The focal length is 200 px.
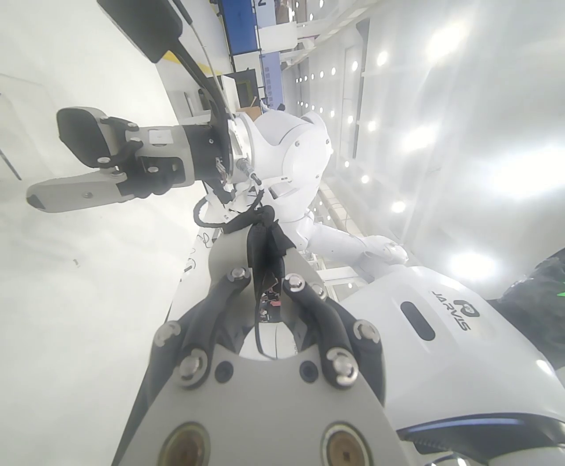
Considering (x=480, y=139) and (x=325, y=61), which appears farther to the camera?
(x=325, y=61)

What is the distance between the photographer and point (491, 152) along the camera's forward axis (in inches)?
119.71

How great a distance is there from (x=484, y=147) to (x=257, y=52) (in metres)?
5.295

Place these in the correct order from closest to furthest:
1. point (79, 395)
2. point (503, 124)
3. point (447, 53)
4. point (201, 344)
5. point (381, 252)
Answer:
point (201, 344) → point (79, 395) → point (381, 252) → point (503, 124) → point (447, 53)

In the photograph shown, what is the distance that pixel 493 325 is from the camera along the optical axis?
313 mm

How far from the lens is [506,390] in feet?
0.869

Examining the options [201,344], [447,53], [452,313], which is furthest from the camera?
[447,53]

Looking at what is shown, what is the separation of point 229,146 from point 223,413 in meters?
0.202

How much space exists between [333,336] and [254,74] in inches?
138.37

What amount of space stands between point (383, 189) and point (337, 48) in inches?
167.23

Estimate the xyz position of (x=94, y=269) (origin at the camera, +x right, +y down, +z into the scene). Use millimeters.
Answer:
(-248, 53, 275)

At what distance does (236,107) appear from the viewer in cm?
213.5

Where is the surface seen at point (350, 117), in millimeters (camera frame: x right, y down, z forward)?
(2277, -3301, 5715)

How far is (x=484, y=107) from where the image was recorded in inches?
118.48

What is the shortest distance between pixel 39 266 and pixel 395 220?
579.0 centimetres

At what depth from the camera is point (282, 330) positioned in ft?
1.434

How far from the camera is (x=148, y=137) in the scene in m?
0.183

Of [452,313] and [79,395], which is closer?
[79,395]

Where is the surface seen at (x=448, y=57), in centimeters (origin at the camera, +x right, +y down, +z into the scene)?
(295.5, -290.9, 328.8)

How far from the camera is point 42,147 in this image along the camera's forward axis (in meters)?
0.237

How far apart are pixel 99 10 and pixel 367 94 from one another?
244.26 inches

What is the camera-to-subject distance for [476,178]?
3.268 metres

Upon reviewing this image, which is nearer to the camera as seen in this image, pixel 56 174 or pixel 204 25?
pixel 56 174
